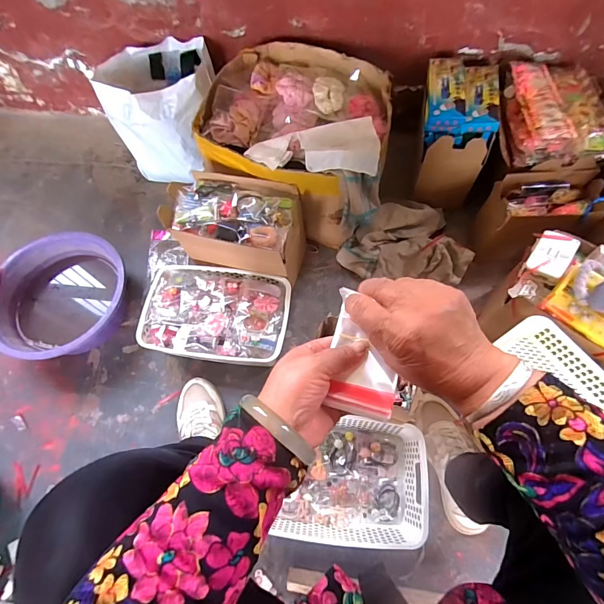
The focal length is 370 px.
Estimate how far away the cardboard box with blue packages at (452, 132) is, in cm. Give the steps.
Endpoints: (467, 59), (451, 208)
Physical size ≈ 34.1 cm
Size in the image = √((467 − 451)² + (208 − 59)²) = 150 px
Distance from the camera = focal length × physical size / size in the image = 370 × 34.1 / 150 = 84.1 cm
